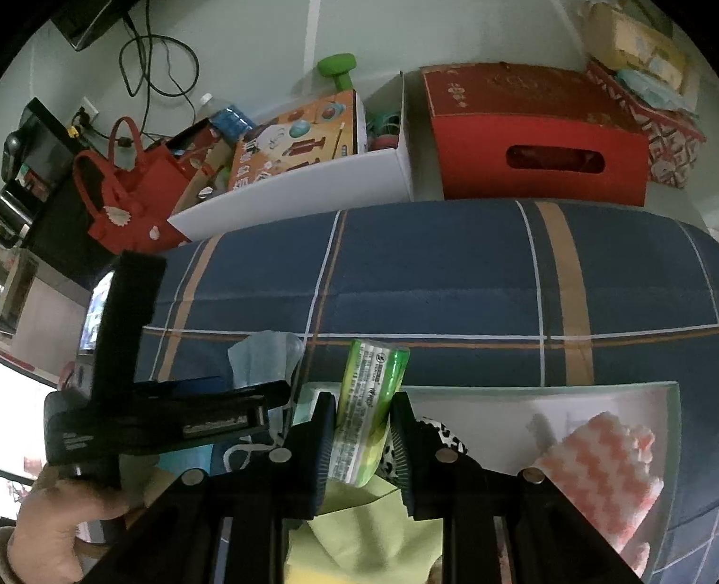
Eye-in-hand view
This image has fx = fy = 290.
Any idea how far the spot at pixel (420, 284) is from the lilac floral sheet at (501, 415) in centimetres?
The camera can't see the lilac floral sheet from here.

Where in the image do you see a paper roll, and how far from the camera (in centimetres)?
I don't see a paper roll.

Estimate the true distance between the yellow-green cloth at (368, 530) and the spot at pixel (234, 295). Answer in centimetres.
distance from the yellow-green cloth at (368, 530) to the spot at pixel (234, 295) is roughly 28.1 centimetres

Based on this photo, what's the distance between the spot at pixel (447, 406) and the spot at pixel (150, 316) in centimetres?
A string stretched from the spot at pixel (447, 406) to the spot at pixel (150, 316) would measure 19.0 centimetres.

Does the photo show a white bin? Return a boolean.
true

